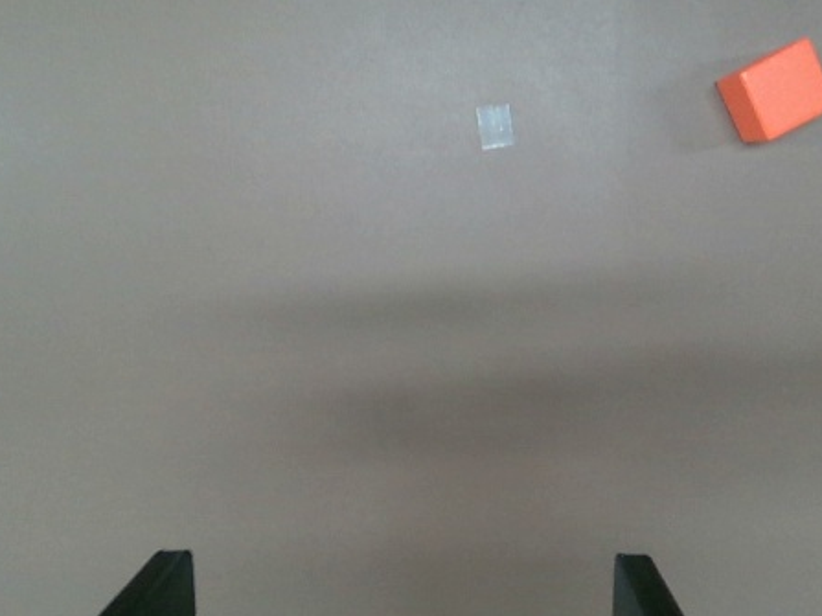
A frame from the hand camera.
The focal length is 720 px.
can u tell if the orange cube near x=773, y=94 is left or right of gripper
Right.
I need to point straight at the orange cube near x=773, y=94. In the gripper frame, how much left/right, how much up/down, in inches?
Right: 8.8 in; up: 6.7 in.
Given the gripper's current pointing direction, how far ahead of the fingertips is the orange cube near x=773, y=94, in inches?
Approx. 12.6 in.
